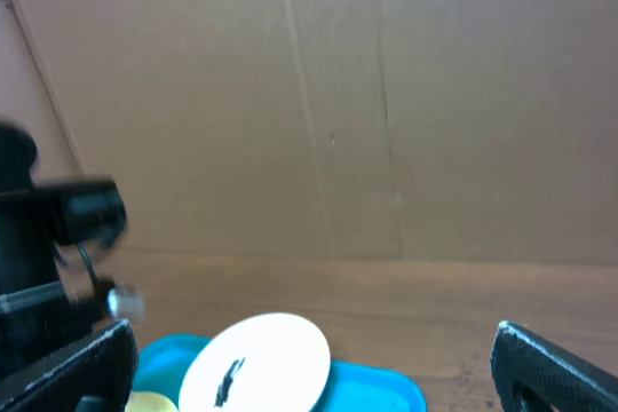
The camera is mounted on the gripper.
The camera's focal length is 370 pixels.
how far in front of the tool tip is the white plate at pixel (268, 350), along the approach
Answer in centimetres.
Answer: 30.1
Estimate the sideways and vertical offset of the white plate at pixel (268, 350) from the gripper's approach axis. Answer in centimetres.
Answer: 6.2 left, then 31.5 down
